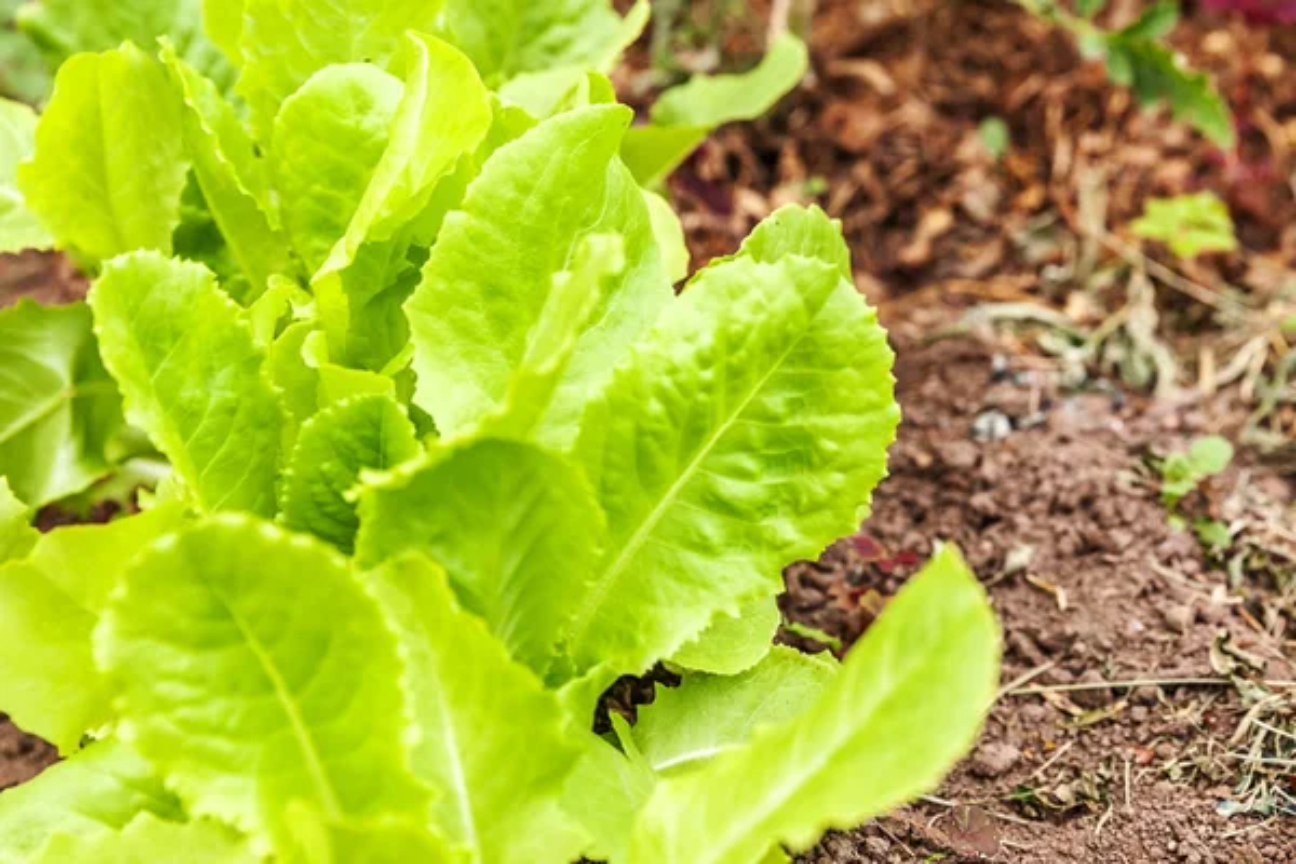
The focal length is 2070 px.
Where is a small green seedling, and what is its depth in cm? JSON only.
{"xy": [1191, 480], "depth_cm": 64.6}
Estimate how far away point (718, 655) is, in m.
0.521
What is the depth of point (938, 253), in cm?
82.0
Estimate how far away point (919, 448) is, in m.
0.689
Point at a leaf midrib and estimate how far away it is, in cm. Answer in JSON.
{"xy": [677, 489], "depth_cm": 50.4}
